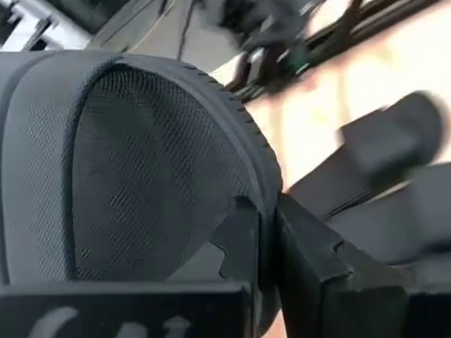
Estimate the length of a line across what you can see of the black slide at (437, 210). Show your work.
Real span ≈ 8.9 cm
Edge pixels: (430, 166), (444, 250)
Span in the image = √((444 − 430)² + (250 − 166)²) = 85 px
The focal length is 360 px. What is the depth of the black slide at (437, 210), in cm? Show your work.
Distance = focal length × real span / span in the image = 360 × 8.9 / 85 = 37.7 cm
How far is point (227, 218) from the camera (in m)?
0.088
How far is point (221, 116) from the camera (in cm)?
10.2
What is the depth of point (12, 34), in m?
4.019
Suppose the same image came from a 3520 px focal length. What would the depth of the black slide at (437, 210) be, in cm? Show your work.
Distance = focal length × real span / span in the image = 3520 × 8.9 / 85 = 368.6 cm
